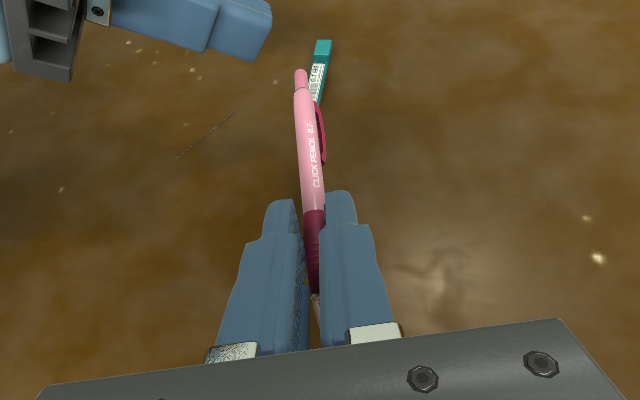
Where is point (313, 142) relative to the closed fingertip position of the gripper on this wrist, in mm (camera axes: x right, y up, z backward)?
(-1, 38, -21)

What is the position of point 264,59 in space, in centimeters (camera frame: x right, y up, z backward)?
(-4.9, 12.3, -32.1)

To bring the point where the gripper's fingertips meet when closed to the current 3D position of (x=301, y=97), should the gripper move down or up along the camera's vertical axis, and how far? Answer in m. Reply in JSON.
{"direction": "up", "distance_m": 0.062}

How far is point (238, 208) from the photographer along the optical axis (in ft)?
0.856

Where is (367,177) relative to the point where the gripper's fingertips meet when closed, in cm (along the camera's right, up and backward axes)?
(3.6, 2.6, -10.5)

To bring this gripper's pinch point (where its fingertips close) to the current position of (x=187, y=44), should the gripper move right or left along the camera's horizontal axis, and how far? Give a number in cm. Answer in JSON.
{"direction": "left", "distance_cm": 6.7}

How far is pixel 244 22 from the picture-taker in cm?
18.8

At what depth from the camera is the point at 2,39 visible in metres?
0.140

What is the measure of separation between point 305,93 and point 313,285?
99 millimetres

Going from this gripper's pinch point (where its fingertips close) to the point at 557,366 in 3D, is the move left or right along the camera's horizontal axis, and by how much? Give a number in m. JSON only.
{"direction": "right", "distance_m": 0.038}

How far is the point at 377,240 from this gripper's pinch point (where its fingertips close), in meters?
0.095

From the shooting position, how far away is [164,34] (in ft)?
0.606

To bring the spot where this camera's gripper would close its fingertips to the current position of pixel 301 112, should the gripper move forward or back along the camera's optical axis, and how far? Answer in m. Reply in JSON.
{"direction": "forward", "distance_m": 0.029}

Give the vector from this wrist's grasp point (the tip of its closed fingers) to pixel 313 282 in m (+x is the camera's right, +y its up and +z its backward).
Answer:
(0.000, -0.022, 0.010)

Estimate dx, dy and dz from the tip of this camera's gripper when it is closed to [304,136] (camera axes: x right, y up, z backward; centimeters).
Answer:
(-0.5, 4.1, -2.2)

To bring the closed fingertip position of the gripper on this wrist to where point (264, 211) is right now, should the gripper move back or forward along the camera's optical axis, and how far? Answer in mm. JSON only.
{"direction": "forward", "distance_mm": 104}

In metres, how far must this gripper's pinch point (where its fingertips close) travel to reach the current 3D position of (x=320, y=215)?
0.005

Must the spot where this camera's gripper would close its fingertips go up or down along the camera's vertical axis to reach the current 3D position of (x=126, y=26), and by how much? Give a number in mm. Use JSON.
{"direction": "up", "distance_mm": 94}
